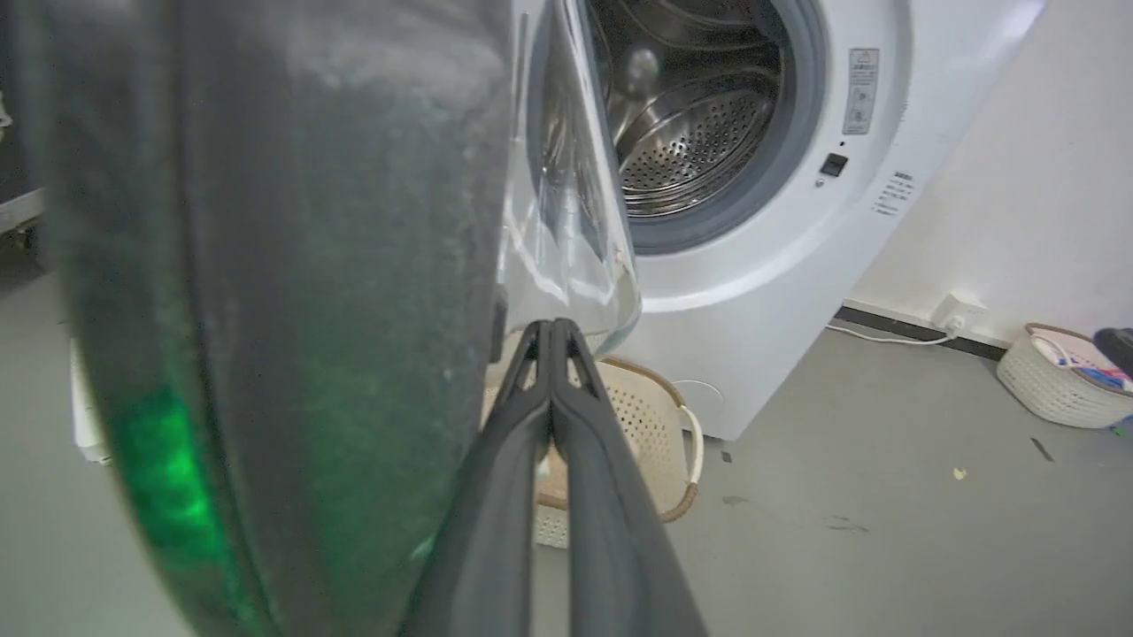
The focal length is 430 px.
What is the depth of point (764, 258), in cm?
53.4
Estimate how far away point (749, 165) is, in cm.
50.2
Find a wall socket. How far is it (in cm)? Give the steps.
Location: (961, 306)
Edge pixels: (943, 329), (975, 298)
Size in pixels = √((975 − 943)² + (329 − 298)²) = 45 px
Actual size ≈ 10.5 cm
Distance = focal length × actual size ÷ size in pixels = 430 × 10.5 ÷ 45 = 100.3 cm
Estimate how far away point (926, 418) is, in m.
0.91
